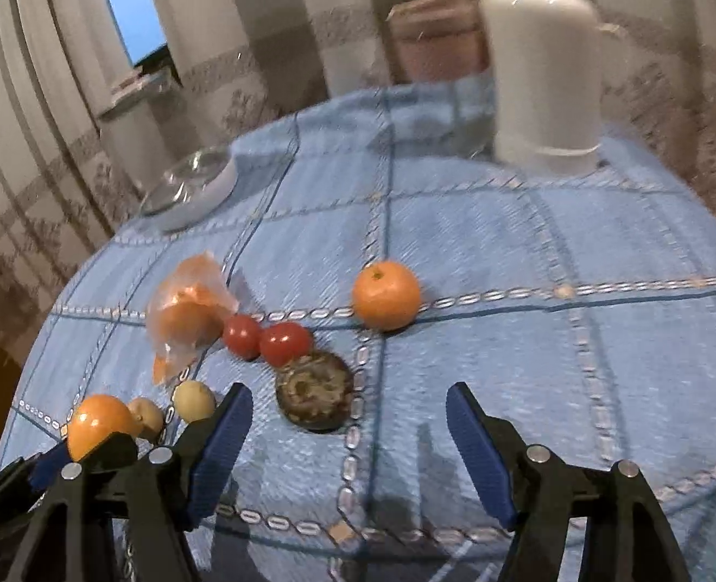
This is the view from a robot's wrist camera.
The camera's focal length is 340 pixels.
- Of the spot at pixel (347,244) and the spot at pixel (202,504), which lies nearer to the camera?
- the spot at pixel (202,504)
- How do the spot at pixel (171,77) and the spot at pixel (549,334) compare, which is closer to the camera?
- the spot at pixel (549,334)
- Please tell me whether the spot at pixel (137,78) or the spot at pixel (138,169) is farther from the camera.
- the spot at pixel (138,169)
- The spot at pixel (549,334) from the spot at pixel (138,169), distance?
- 508 millimetres
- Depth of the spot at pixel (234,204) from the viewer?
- 372 millimetres
